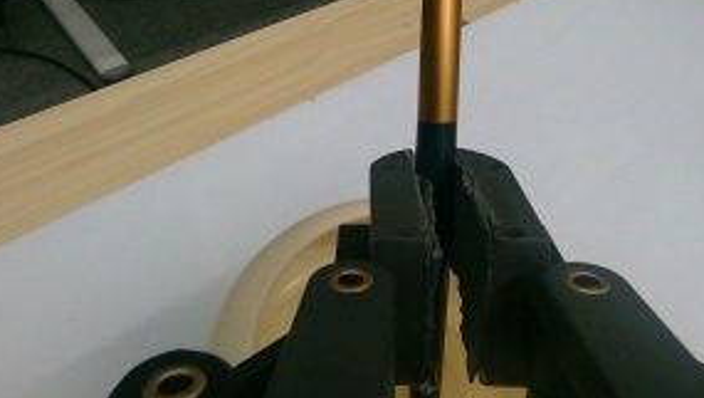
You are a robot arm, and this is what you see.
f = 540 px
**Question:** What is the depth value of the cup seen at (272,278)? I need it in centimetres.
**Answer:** roughly 13.8 centimeters

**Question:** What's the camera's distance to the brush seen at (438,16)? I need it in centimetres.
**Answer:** roughly 8.3 centimeters

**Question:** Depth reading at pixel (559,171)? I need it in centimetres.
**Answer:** roughly 30.2 centimeters

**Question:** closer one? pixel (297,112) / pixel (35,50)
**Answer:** pixel (297,112)

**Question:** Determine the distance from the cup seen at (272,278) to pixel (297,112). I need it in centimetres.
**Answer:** roughly 19.1 centimeters

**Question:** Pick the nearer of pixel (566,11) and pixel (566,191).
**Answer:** pixel (566,191)

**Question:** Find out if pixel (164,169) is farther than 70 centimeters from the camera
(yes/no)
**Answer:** no

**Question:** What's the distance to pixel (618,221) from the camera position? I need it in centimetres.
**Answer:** roughly 28.4 centimeters

